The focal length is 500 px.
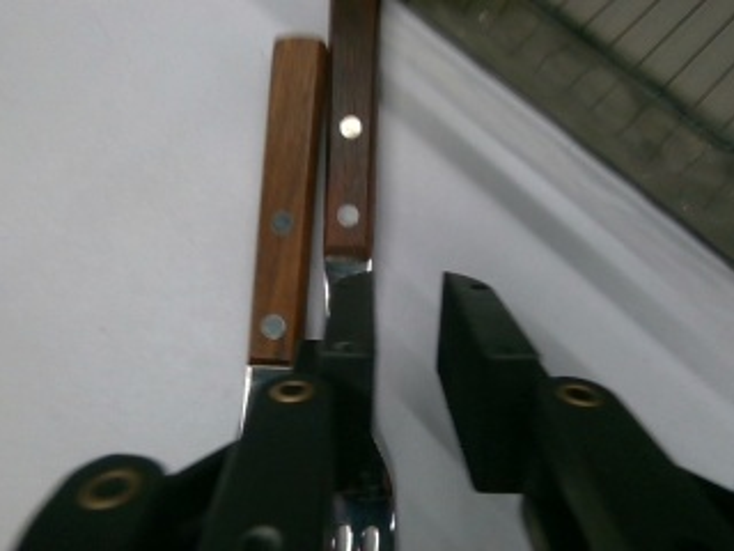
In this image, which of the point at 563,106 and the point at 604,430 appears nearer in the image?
the point at 604,430

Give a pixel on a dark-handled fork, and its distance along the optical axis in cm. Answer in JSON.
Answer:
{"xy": [352, 127], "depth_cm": 13.9}

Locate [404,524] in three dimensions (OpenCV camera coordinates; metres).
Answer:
(0.008, 0.056, 0.112)

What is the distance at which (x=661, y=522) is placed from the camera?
0.05 meters

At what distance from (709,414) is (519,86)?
0.333ft

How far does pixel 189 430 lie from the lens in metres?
0.12

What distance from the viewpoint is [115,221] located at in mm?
139

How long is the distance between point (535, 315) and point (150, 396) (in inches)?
4.01

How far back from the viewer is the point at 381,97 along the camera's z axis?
15.1 cm

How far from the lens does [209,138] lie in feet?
0.48

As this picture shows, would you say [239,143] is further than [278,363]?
Yes

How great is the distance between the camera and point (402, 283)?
0.14 metres

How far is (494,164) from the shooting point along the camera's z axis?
145 millimetres

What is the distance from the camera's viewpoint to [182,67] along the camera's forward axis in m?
0.15

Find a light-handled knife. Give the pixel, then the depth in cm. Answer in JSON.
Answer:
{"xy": [285, 196], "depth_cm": 13.3}

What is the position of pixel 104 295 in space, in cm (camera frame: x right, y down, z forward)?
(-7.1, 0.5, 13.3)

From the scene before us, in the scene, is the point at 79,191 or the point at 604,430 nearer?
the point at 604,430

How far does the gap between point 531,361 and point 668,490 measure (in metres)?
0.02

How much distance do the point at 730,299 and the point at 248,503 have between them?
0.450ft
